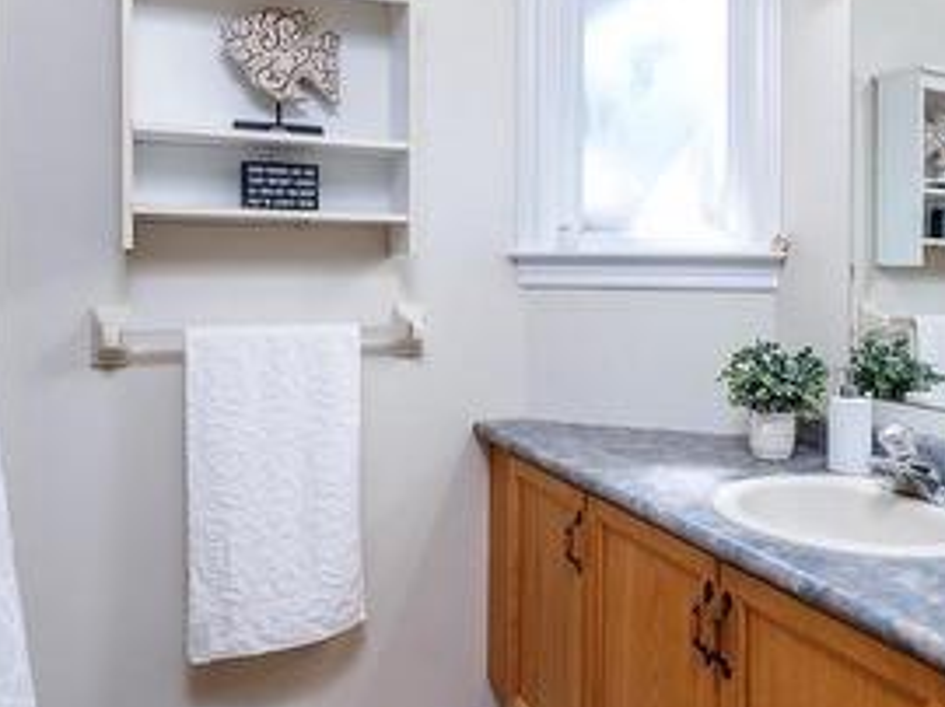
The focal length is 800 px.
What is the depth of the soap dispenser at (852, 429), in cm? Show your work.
Edges: (851, 395), (851, 475)
True span ≈ 15.6 cm
Span in the image = 475 − 395 = 80 px
Depth = focal length × true span ÷ span in the image = 800 × 15.6 ÷ 80 = 156.0 cm
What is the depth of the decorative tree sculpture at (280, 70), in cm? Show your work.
Edges: (280, 5), (280, 132)
True span ≈ 27.7 cm
Span in the image = 132 − 5 = 127 px
Depth = focal length × true span ÷ span in the image = 800 × 27.7 ÷ 127 = 174.5 cm
